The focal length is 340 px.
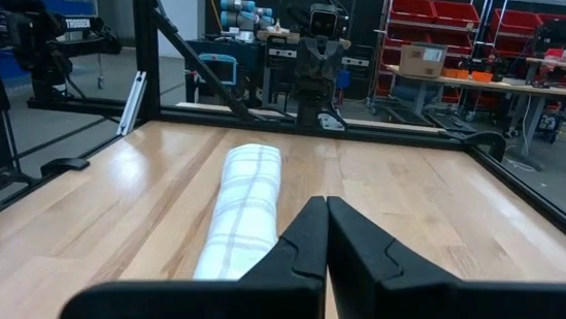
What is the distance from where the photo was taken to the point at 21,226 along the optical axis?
36.3 centimetres

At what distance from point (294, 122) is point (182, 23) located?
3.994 metres

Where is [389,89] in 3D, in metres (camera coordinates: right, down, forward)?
(1.202, -0.793, 3.713)

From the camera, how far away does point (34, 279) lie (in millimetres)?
301

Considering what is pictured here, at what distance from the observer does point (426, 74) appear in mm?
2848

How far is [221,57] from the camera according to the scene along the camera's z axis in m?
2.257

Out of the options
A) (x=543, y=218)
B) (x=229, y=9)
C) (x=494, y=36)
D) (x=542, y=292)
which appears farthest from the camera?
(x=494, y=36)

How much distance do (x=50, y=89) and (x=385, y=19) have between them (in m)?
3.753

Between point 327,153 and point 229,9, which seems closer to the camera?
point 327,153

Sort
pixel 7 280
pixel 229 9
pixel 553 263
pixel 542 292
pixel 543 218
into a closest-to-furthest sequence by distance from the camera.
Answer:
pixel 542 292 < pixel 7 280 < pixel 553 263 < pixel 543 218 < pixel 229 9

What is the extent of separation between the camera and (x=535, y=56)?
333.2cm

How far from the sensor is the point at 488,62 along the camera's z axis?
122.80 inches

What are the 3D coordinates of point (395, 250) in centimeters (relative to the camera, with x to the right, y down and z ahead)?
(2.3, 1.9, 6.9)

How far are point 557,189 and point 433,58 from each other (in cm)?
146.9

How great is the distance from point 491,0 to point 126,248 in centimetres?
454.2

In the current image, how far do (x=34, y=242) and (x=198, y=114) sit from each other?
1.464ft

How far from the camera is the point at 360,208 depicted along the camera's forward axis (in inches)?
18.37

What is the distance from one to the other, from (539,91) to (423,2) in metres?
1.574

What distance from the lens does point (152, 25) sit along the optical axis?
66.6 cm

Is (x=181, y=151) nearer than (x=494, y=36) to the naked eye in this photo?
Yes

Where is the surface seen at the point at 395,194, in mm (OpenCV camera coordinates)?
(175, 54, 514)

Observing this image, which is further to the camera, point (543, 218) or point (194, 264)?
point (543, 218)

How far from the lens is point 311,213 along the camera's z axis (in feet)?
0.295
